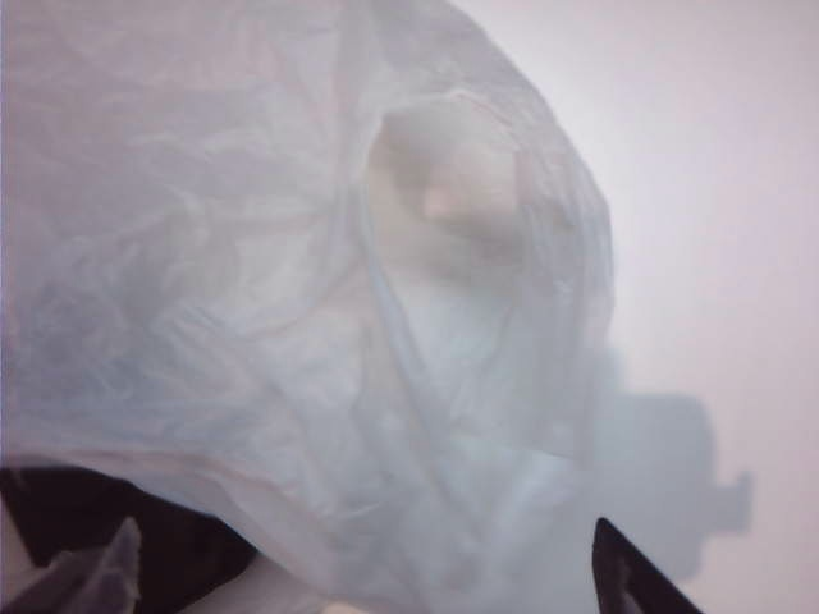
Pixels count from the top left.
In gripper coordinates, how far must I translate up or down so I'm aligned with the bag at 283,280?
You'd move 2.4 centimetres down.

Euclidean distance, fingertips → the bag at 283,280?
I'd put it at 13.6 centimetres.

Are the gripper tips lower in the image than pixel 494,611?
No.

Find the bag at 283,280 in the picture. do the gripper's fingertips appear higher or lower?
The gripper's fingertips are lower in the picture.

